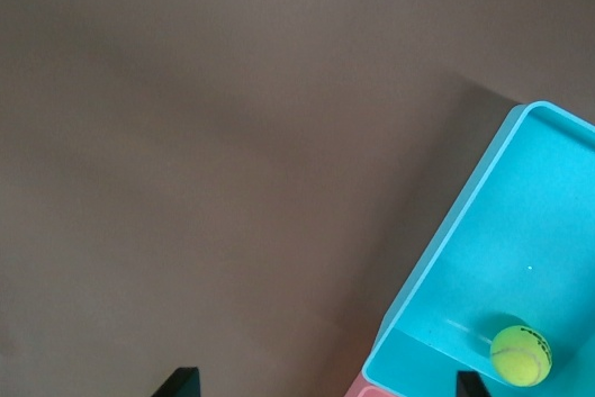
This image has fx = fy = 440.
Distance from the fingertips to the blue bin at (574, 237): 38.5 cm.
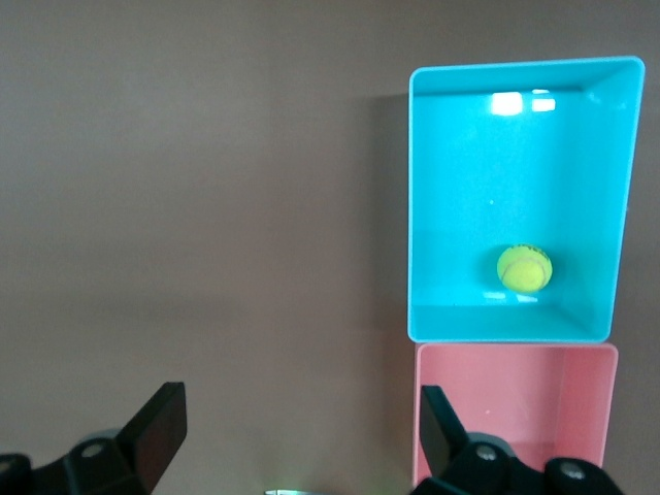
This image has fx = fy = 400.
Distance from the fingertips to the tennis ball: 42.8 cm.
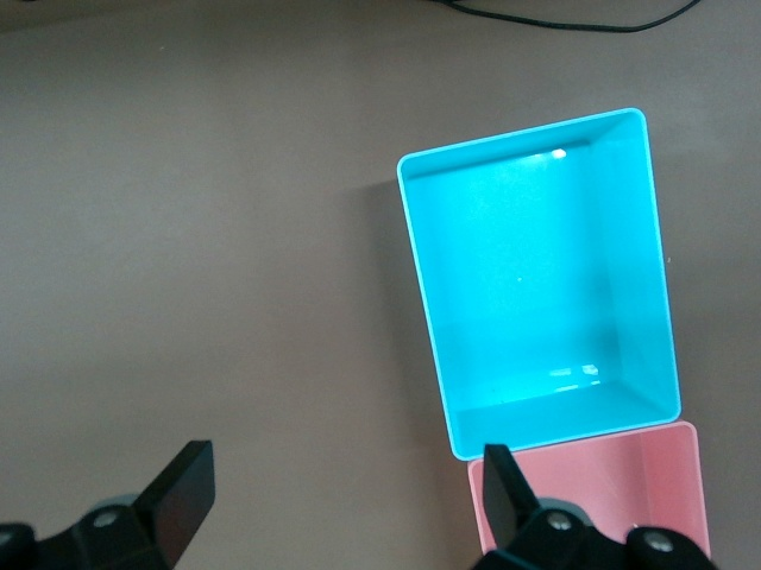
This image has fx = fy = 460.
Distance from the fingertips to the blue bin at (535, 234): 44.1 cm.
